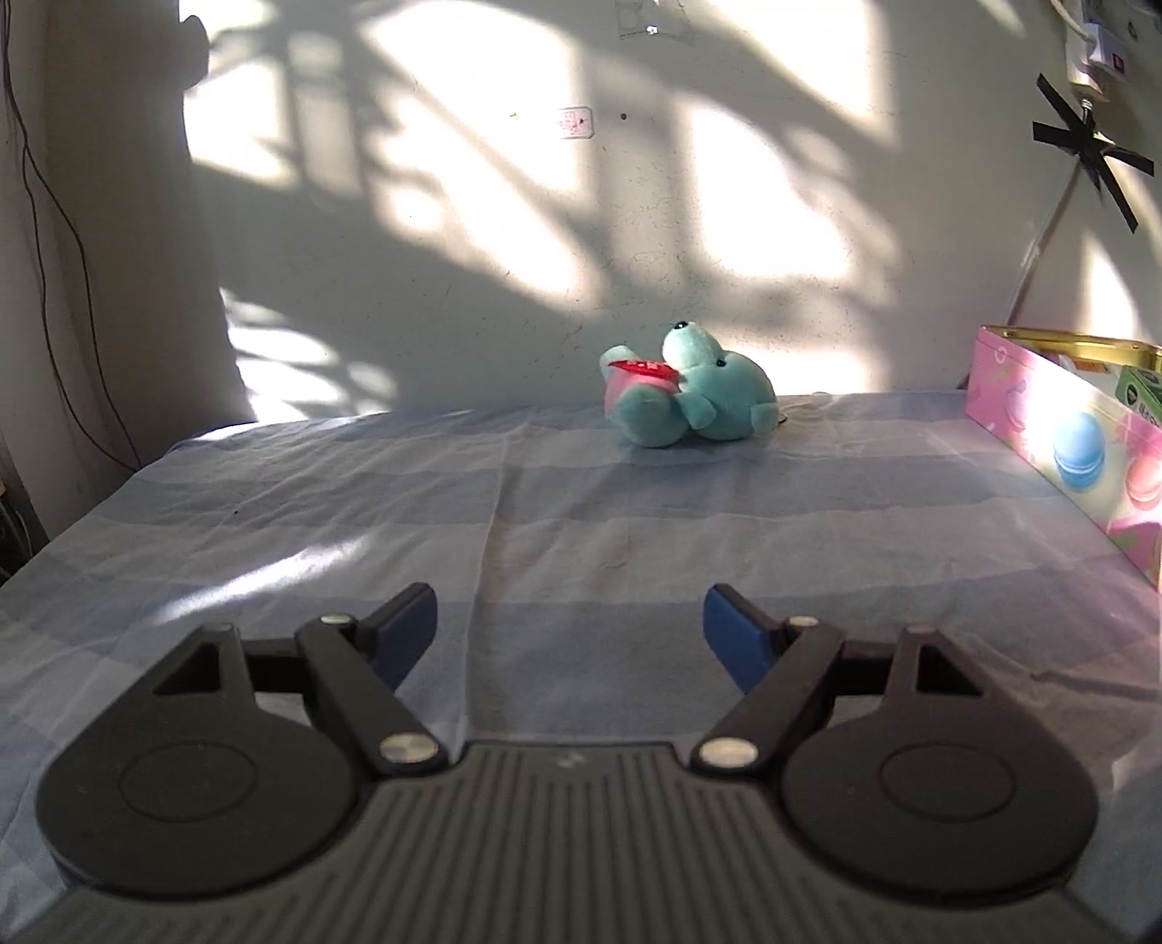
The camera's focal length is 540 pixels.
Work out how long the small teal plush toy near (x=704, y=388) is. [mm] It comes to about 100 mm.
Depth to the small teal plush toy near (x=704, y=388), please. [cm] Approximately 30.7 cm.
